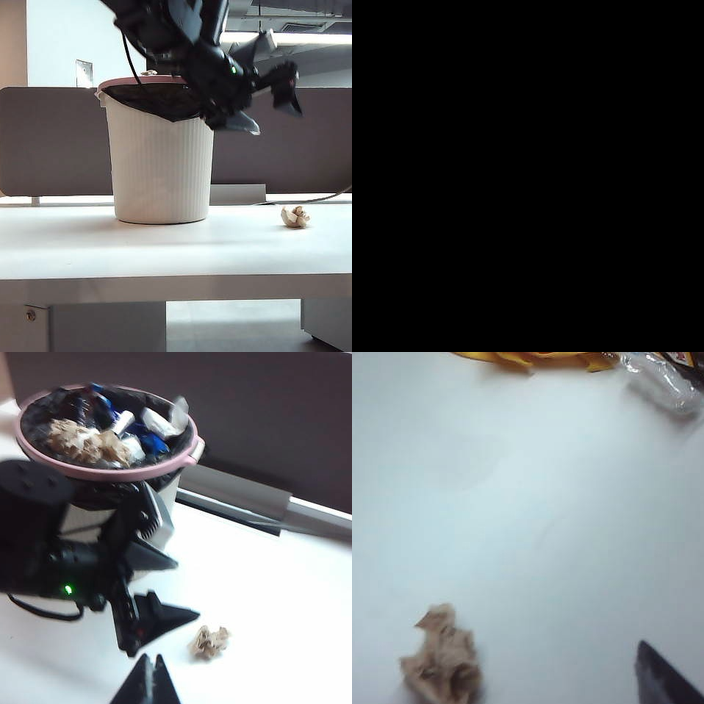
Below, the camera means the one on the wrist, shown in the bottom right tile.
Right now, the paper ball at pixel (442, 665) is 16.6 cm from the gripper tips.
